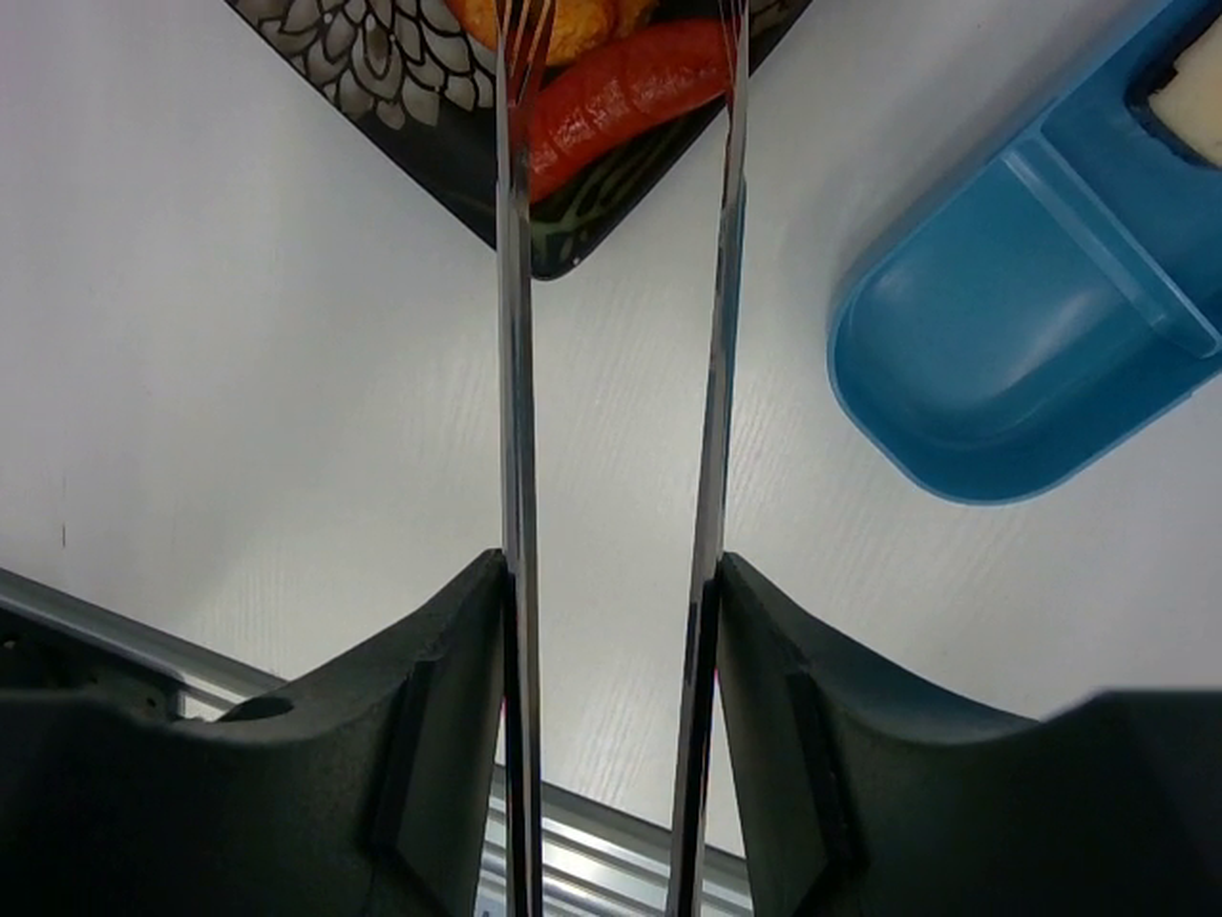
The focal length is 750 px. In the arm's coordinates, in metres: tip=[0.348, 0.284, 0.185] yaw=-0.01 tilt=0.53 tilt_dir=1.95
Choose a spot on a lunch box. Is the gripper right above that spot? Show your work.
Lunch box: at (993, 363)
Spot straight below the gripper: (705, 359)
Gap right in the image ≈ 0.110 m
Gap up in the image ≈ 0.004 m
Image right, in the arm's axes = (cos(yaw), sin(yaw)) = (cos(-0.01), sin(-0.01)) = (1.000, -0.010)
Image up, in the arm's axes = (-sin(yaw), cos(yaw)) = (0.010, 1.000)
Move = gap right × image right + gap up × image up = 0.110 × (1.000, -0.010) + 0.004 × (0.010, 1.000) = (0.110, 0.003) m
Target = tip + move = (0.348, 0.284) + (0.110, 0.003) = (0.458, 0.287) m
Length of the move = √(0.110² + 0.003²) = 0.110 m
Lined up (within 0.02 m)? 0.110 ≥ 0.02, so no
